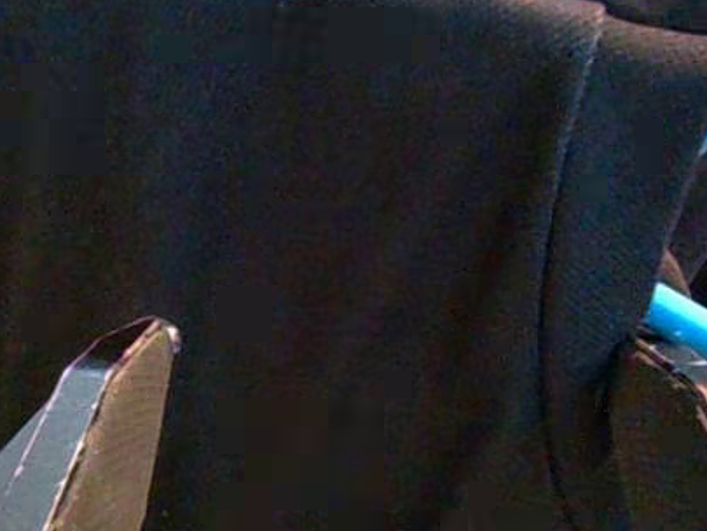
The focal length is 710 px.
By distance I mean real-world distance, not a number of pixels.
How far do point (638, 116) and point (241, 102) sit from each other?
0.191 ft

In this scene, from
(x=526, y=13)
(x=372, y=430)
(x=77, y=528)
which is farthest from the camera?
(x=372, y=430)

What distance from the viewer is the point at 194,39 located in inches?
4.38

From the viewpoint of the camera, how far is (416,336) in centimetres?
11.3

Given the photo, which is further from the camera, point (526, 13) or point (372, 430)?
point (372, 430)

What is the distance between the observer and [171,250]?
0.421ft

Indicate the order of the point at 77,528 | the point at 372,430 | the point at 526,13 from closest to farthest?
the point at 77,528, the point at 526,13, the point at 372,430

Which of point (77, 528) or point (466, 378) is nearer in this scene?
point (77, 528)

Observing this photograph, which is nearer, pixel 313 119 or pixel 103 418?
pixel 103 418

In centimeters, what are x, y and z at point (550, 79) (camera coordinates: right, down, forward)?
(2.5, -2.4, 9.2)

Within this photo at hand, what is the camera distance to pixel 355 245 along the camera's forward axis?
0.373 feet

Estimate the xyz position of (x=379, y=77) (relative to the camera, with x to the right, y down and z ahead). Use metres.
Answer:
(0.004, -0.027, 0.101)

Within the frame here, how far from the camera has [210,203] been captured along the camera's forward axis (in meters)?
0.122

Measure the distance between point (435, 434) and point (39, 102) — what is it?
0.296 feet

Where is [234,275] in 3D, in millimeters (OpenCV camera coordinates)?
(-21, 2, 125)

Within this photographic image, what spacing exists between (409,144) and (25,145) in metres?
0.073

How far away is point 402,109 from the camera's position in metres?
0.102

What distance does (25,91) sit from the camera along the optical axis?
0.126 meters

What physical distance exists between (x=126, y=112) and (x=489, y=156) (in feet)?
0.204

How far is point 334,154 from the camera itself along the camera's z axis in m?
0.109

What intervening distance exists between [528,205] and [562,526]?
48 millimetres

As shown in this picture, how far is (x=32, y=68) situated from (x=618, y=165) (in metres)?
0.100

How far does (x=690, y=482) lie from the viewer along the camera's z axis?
80 millimetres
